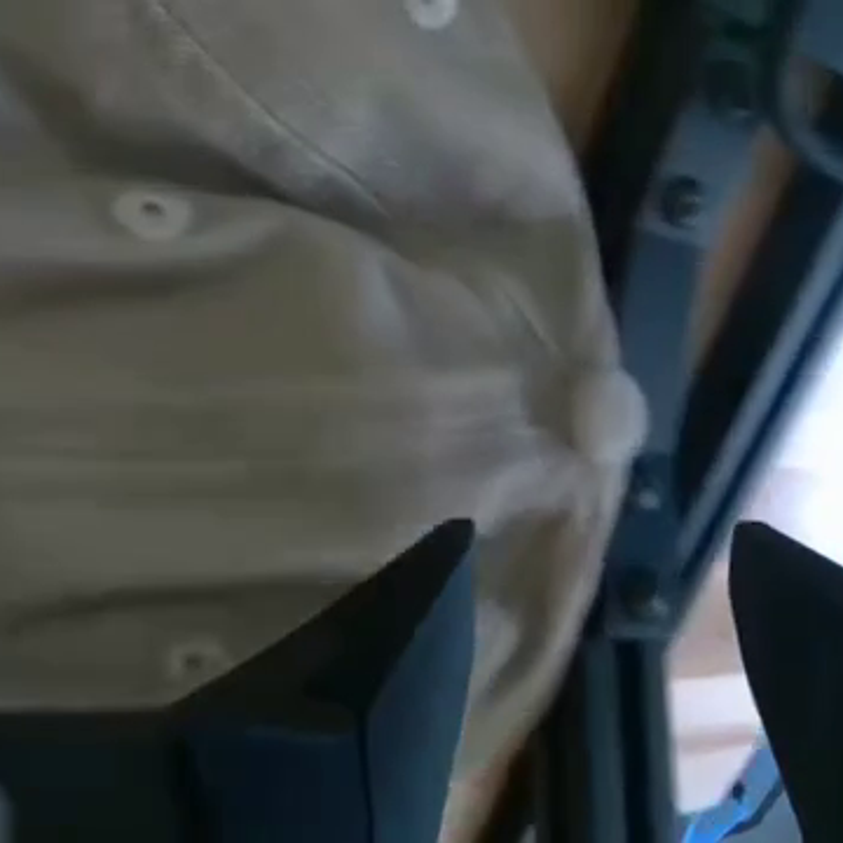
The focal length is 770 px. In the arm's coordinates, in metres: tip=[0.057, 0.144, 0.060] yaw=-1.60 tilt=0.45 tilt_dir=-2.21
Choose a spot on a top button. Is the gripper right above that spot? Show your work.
Top button: pixel (153, 211)
Where the gripper would land: (502, 387)
Error right in the image ≈ -0.052 m
Error up in the image ≈ 0.034 m
Image right, in the arm's axes = (cos(yaw), sin(yaw)) = (cos(-1.60), sin(-1.60)) = (-0.029, -1.000)
Image up, in the arm's axes = (-sin(yaw), cos(yaw)) = (1.000, -0.029)
Move = error right · image right + error up · image up = -0.052 · (-0.029, -1.000) + 0.034 · (1.000, -0.029) = (0.036, 0.051) m
Goal = tip + move = (0.057, 0.144) + (0.036, 0.051) = (0.093, 0.195) m
Length of the move = √(0.036² + 0.051²) = 0.062 m
Lined up (within 0.02 m)? 0.062 ≥ 0.02, so no
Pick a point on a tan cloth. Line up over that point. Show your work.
Tan cloth: pixel (204, 326)
Where the gripper would land: (502, 387)
Error right in the image ≈ -0.048 m
Error up in the image ≈ 0.016 m
Image right, in the arm's axes = (cos(yaw), sin(yaw)) = (cos(-1.60), sin(-1.60)) = (-0.029, -1.000)
Image up, in the arm's axes = (-sin(yaw), cos(yaw)) = (1.000, -0.029)
Move = error right · image right + error up · image up = -0.048 · (-0.029, -1.000) + 0.016 · (1.000, -0.029) = (0.017, 0.048) m
Goal = tip + move = (0.057, 0.144) + (0.017, 0.048) = (0.074, 0.192) m
Length of the move = √(0.017² + 0.048²) = 0.051 m
Lined up before moving (within 0.02 m)? 0.051 ≥ 0.02, so no
